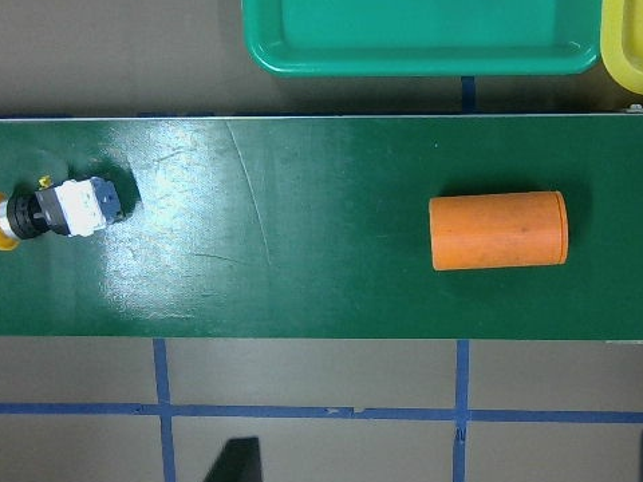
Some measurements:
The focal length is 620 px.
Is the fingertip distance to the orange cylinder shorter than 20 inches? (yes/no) yes
